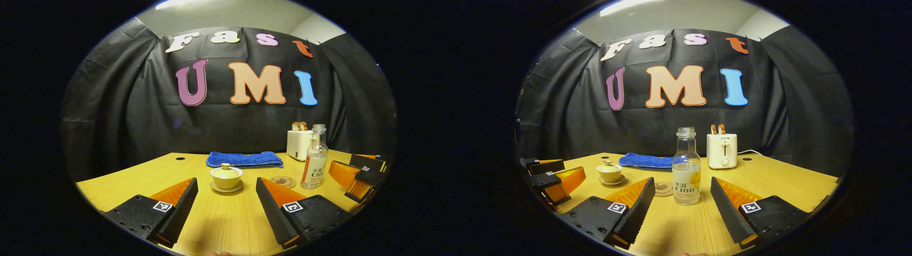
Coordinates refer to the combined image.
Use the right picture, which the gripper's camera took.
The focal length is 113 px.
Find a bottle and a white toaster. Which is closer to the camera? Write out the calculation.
Bottle: pixel (686, 167), depth ≈ 24.0 cm
White toaster: pixel (721, 151), depth ≈ 51.1 cm
Compare the depths: 24.0 < 51.1
Answer: bottle
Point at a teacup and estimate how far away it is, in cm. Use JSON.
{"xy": [610, 173], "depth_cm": 29.9}
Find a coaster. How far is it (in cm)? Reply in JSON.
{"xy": [664, 188], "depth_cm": 33.8}
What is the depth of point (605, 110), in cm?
77.7
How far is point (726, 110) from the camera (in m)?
0.742
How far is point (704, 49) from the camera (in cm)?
73.7
